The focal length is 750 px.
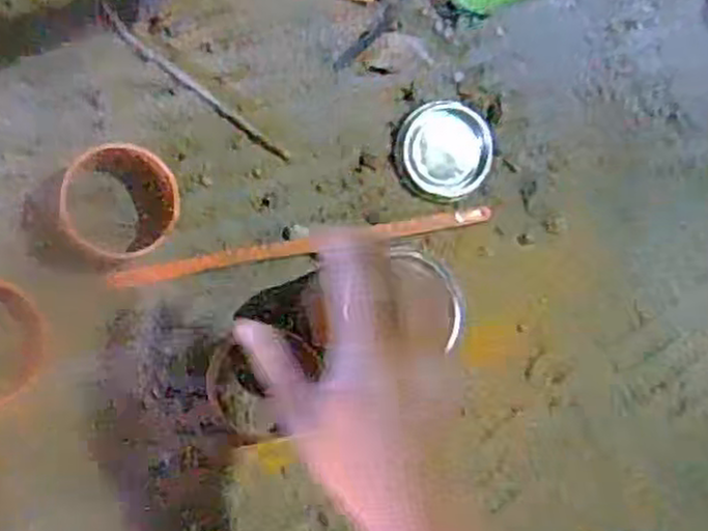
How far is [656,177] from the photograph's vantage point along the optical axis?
2.346ft

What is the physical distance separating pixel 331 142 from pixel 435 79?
0.103 m

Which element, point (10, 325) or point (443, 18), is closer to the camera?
point (10, 325)

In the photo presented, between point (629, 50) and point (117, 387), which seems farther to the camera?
point (629, 50)

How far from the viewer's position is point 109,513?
0.531 m

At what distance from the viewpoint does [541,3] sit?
2.192ft

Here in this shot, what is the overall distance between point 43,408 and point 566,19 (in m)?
0.530

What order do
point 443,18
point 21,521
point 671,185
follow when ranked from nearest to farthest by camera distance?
point 21,521
point 443,18
point 671,185

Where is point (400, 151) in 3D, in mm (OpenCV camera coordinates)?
(33, -91, 621)

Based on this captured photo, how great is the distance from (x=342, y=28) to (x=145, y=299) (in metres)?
0.270

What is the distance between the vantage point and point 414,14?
63.2 centimetres

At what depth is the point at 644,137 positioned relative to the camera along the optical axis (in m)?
0.712

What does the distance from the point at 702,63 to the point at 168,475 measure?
1.889 ft

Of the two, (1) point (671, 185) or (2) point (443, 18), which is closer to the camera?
(2) point (443, 18)

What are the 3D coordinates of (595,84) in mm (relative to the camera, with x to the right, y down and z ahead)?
(198, -154, 696)

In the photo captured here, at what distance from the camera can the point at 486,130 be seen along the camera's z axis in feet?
2.100

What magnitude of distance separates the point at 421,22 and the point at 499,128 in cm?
10.7

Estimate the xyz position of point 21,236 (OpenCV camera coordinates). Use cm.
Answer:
(-24.9, -2.1, 52.6)

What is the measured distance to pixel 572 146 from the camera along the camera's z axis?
2.264 ft

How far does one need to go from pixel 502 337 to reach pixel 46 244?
354mm

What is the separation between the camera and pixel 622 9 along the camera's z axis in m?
0.700

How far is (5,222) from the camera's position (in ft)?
1.711

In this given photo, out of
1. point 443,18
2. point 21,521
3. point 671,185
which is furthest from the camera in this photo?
point 671,185
